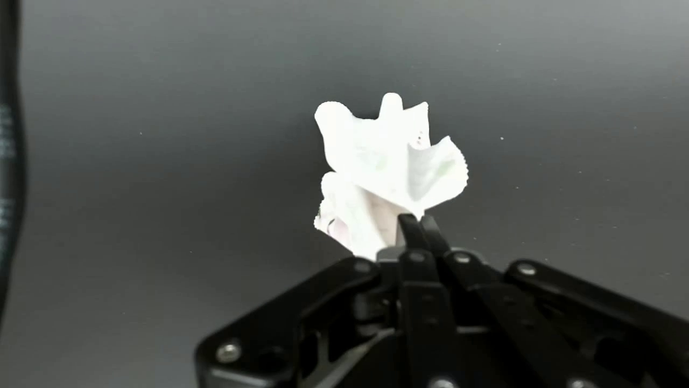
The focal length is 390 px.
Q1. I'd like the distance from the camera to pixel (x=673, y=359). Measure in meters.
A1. 0.087 m

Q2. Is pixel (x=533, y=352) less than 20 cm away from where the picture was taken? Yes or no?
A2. Yes

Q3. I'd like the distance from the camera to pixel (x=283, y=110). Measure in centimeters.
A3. 38.7 cm

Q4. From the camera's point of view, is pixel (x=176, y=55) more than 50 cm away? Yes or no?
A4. No

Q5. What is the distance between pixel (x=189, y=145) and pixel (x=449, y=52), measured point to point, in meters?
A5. 0.270 m

